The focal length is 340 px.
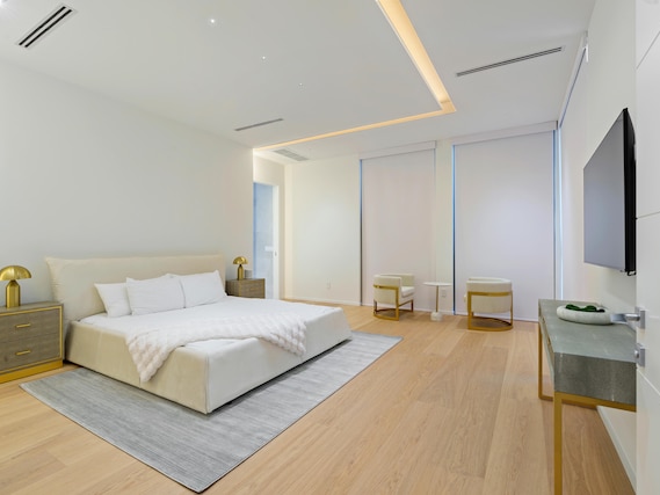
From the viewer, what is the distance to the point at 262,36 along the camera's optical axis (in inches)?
105

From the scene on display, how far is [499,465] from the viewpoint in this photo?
1742 millimetres

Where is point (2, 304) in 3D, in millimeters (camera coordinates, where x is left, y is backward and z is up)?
(2926, -2969, -508)

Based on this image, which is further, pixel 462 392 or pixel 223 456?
pixel 462 392

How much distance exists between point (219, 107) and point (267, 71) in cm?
106

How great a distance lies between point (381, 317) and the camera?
5.21 metres

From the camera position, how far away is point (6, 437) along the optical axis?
195 cm

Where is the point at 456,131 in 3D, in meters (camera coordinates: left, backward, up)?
(-1.88, -5.05, 1.73)

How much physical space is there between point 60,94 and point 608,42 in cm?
459

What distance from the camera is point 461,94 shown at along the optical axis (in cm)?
381

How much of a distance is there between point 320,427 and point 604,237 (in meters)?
1.95

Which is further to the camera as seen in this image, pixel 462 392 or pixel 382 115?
pixel 382 115

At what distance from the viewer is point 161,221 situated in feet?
14.0

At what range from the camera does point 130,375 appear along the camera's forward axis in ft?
8.61

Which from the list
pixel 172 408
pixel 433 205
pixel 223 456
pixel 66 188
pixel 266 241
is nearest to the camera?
pixel 223 456

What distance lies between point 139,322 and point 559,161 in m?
5.36

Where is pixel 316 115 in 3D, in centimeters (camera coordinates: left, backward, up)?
(18, -431, 169)

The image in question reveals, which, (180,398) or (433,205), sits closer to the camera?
(180,398)

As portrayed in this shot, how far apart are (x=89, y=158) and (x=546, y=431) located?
4.66m

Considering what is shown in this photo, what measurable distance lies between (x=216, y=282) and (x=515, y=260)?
13.9 ft

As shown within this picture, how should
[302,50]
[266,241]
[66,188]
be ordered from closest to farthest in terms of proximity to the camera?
[302,50] < [66,188] < [266,241]

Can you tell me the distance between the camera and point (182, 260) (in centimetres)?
430

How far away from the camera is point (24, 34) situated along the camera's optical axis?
8.58ft
